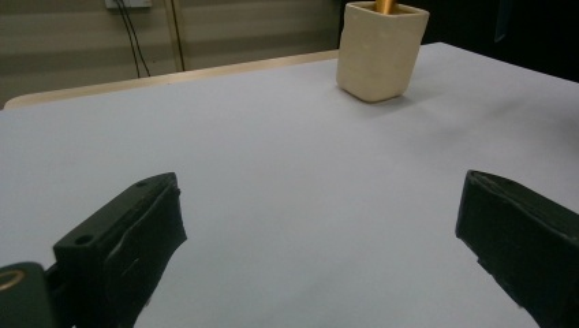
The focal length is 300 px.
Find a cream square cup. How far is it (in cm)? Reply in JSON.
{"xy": [380, 40], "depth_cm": 34.0}
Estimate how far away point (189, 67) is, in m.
1.490
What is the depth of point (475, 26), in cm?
89.3
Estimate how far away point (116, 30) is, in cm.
121.9
